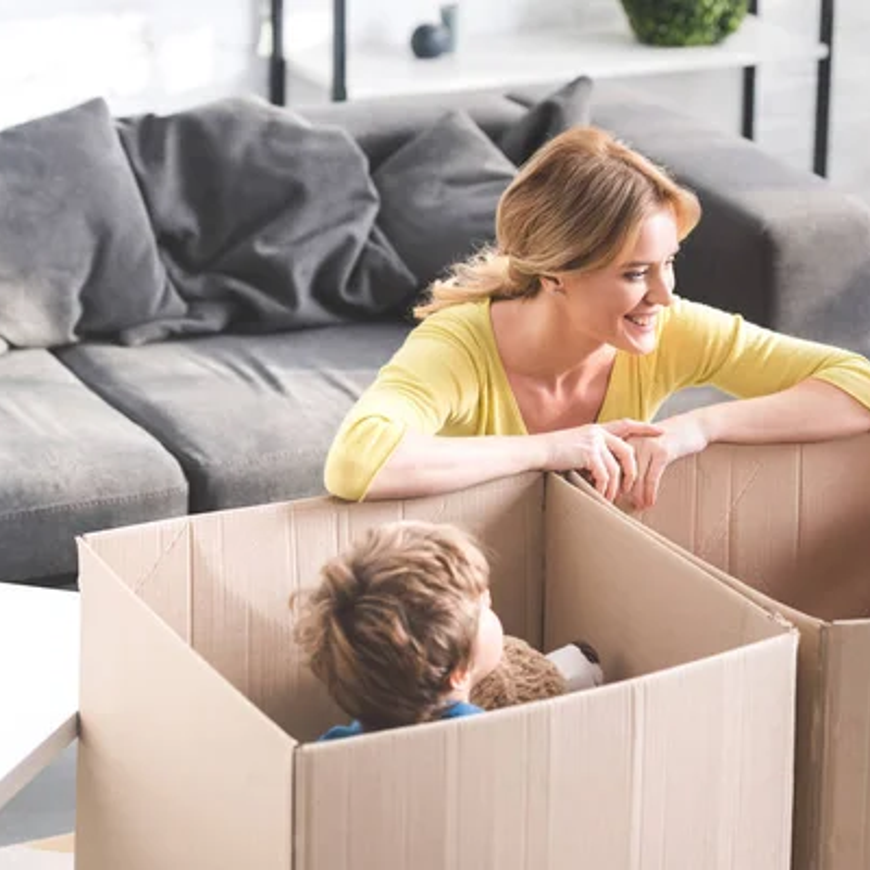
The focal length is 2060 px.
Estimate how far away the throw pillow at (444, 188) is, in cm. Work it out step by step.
Opposite edges: (386, 236), (501, 151)
True size ≈ 25.4 cm
Size in the image = √((501 − 386)² + (236 − 151)²) = 143 px
Depth = focal length × true size / size in the image = 2060 × 25.4 / 143 = 365.9 cm
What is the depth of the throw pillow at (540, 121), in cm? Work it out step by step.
Opposite edges: (499, 148), (594, 85)
True size ≈ 20.9 cm
Size in the image = √((594 − 499)² + (148 − 85)²) = 114 px
Depth = focal length × true size / size in the image = 2060 × 20.9 / 114 = 377.7 cm
